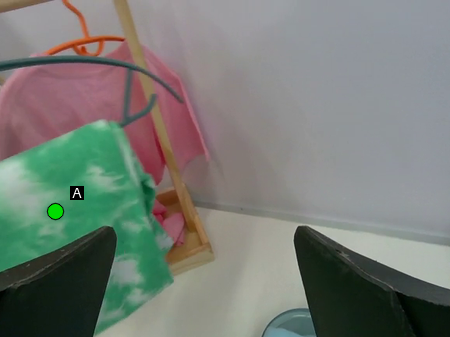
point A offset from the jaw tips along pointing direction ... 10cm
